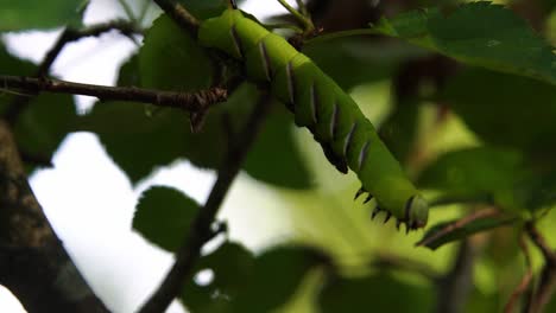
The camera sees the dark leaf seen at x=473, y=171 at a depth of 0.63 meters.
